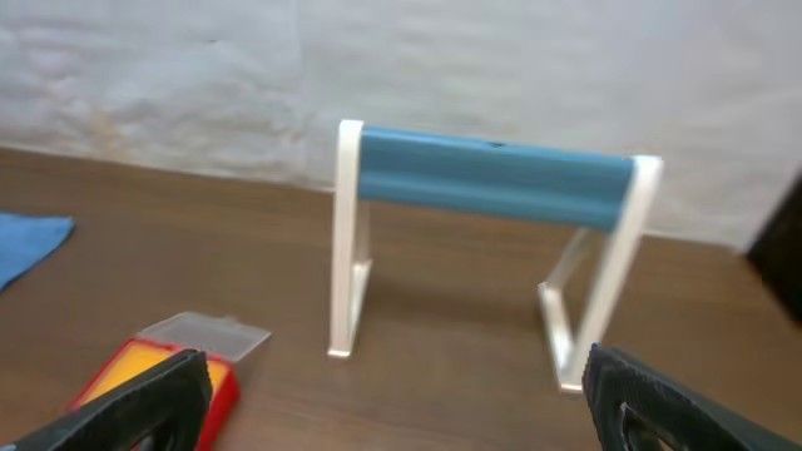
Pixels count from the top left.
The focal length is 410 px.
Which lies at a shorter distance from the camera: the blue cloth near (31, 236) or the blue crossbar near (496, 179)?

The blue crossbar.

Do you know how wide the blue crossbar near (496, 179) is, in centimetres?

Roughly 7.0 cm.

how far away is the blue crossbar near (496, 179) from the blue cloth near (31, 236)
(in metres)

Roughly 0.700 m.

